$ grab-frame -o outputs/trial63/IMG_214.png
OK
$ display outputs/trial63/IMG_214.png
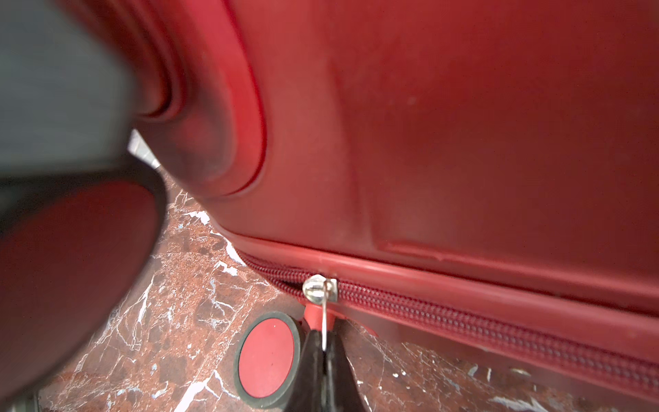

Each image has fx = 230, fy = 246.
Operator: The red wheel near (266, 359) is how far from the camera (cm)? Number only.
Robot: 19.7
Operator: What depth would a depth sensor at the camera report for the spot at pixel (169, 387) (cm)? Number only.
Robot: 21.4
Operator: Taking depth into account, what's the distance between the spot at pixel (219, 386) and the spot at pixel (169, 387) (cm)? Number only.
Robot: 5.3
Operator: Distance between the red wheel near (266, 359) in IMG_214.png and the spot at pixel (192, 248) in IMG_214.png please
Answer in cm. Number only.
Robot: 18.3
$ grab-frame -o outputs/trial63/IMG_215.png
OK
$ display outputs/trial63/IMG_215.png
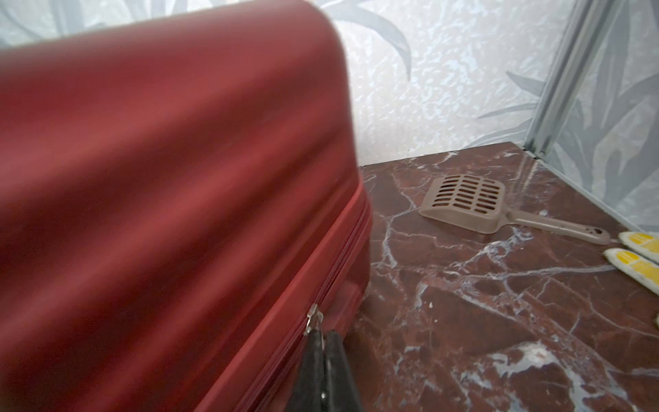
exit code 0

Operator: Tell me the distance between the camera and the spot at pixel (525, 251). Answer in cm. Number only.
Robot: 27.2
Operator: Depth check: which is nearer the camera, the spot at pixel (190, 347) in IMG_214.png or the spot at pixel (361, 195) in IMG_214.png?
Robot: spot at pixel (361, 195) in IMG_214.png
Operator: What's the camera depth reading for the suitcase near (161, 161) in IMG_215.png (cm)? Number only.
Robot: 6.3
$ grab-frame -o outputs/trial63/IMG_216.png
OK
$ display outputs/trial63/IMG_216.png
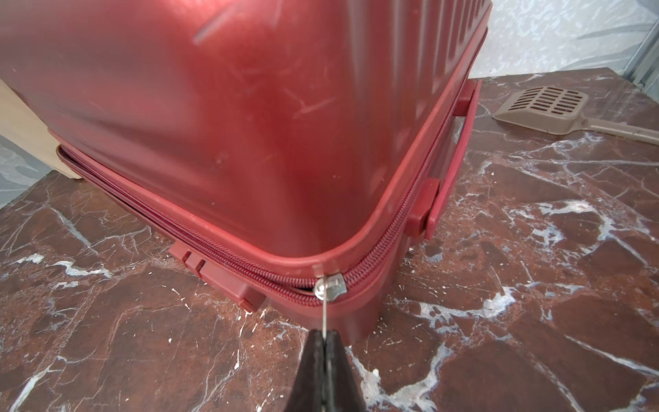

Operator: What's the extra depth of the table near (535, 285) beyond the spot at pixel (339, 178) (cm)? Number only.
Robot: 14.8
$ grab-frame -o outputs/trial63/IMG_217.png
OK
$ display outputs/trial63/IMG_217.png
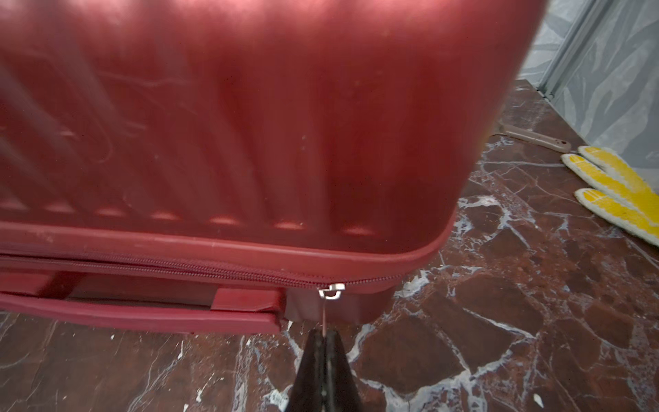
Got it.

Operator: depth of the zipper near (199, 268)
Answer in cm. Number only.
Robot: 9.6
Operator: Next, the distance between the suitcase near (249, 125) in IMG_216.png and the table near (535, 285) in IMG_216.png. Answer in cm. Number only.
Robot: 28.0
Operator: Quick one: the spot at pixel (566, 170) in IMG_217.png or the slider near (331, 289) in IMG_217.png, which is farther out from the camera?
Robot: spot at pixel (566, 170) in IMG_217.png
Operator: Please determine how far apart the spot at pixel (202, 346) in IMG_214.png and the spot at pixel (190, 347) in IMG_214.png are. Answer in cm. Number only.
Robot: 1.4
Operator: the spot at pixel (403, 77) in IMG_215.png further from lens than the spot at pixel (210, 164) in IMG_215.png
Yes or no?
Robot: Yes.
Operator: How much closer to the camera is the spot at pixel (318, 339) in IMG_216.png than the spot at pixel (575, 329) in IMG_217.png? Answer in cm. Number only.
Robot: 12.4
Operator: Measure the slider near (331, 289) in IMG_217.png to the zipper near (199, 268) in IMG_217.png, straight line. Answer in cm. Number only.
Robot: 5.8
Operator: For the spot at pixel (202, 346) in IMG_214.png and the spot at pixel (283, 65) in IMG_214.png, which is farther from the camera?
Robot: spot at pixel (202, 346) in IMG_214.png
